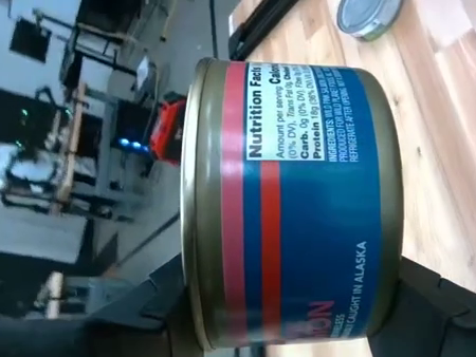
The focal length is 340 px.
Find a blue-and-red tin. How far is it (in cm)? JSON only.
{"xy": [293, 201], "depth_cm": 6.7}
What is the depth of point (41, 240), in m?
3.79
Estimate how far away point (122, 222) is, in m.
4.34
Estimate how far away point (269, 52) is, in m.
0.70
